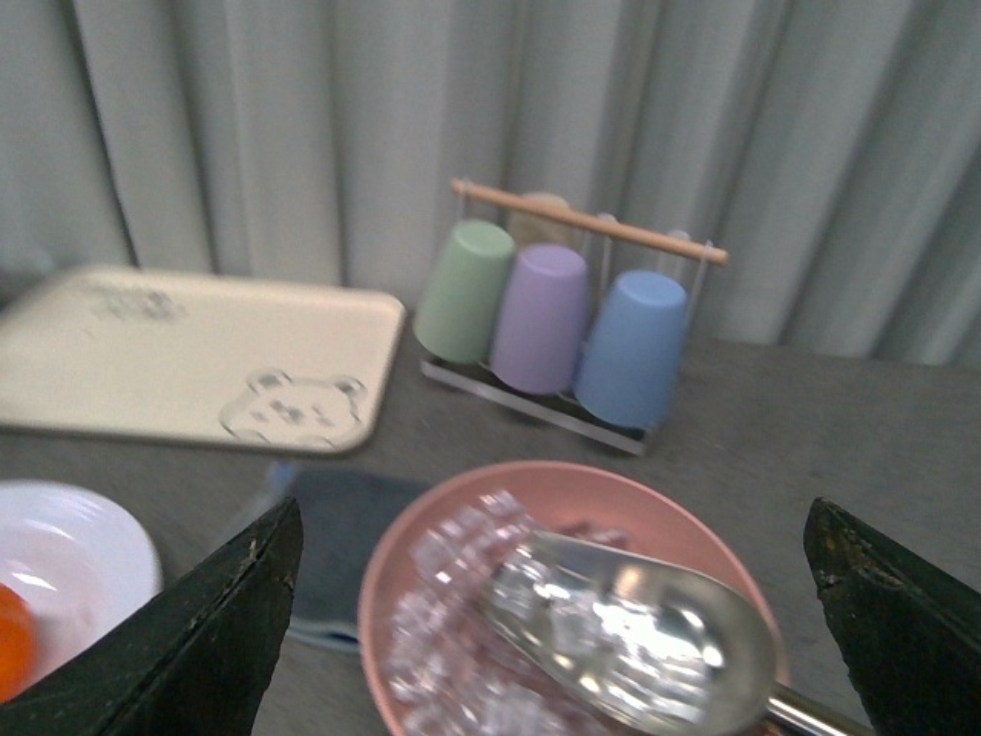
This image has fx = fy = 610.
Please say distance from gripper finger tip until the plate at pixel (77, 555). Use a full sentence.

From the fingertips, the distance to the plate at pixel (77, 555) comes to 41 cm.

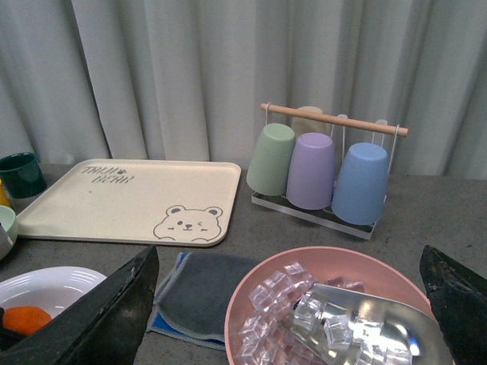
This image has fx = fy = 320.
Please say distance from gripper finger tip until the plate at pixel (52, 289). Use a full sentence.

From the fingertips, the distance to the plate at pixel (52, 289) comes to 44 cm.

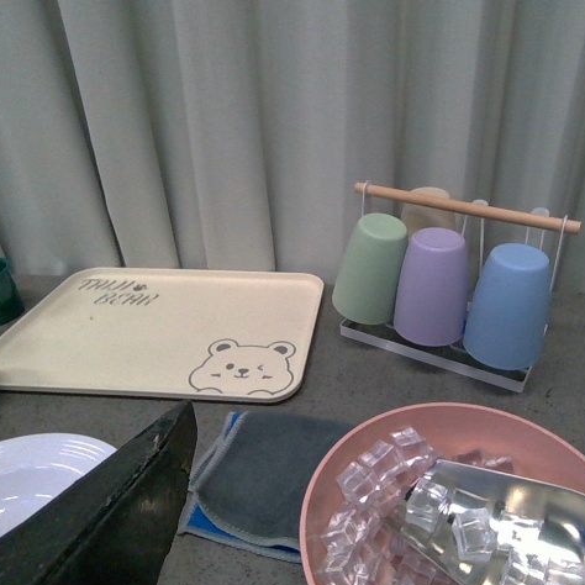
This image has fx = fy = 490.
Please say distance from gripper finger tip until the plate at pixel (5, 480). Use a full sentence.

From the fingertips, the distance to the plate at pixel (5, 480) comes to 44 cm.

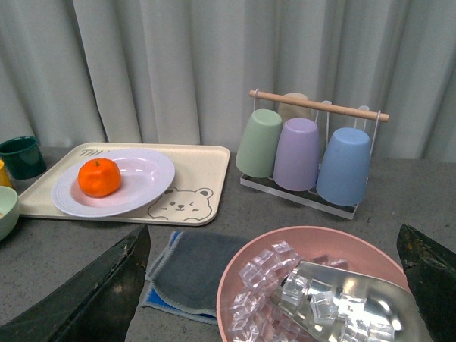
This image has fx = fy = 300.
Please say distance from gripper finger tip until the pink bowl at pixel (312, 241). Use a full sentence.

From the fingertips, the distance to the pink bowl comes to 29 cm.

